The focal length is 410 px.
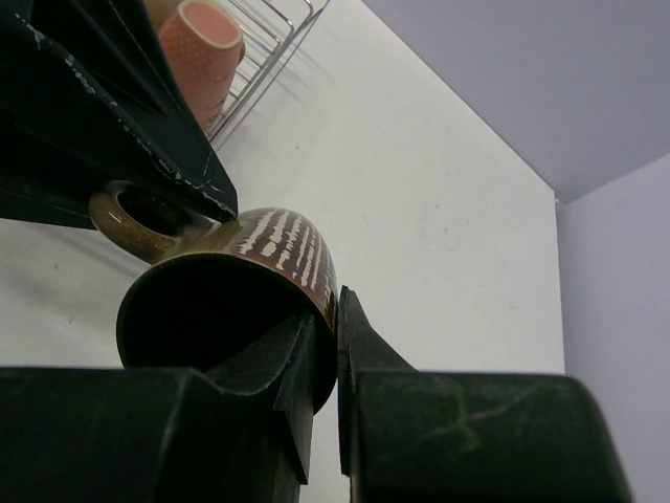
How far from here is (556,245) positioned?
745 mm

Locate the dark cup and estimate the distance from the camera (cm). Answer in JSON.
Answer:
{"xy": [225, 284], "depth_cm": 16.1}

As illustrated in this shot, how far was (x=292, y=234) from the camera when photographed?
0.144 meters

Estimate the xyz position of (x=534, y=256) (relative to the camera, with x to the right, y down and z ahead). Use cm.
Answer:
(31.7, 1.1, 67.8)

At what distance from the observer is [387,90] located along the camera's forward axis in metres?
0.616

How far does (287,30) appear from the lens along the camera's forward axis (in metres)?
0.528

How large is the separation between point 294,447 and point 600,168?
35.05 inches

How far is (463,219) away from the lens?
0.594 m

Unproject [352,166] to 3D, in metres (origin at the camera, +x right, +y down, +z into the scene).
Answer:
(0.011, -0.101, 0.498)

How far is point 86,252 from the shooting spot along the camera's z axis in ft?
0.954

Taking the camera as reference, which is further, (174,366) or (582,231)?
(582,231)

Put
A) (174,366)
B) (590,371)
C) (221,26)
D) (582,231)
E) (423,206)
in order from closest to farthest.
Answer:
(174,366) < (221,26) < (423,206) < (590,371) < (582,231)

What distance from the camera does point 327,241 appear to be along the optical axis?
0.427 metres

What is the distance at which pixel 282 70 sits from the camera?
49.2 cm

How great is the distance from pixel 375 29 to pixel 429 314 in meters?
0.480

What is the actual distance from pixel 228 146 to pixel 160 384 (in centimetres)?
39.7

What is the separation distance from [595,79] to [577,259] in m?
0.309

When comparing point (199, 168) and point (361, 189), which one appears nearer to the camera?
point (199, 168)
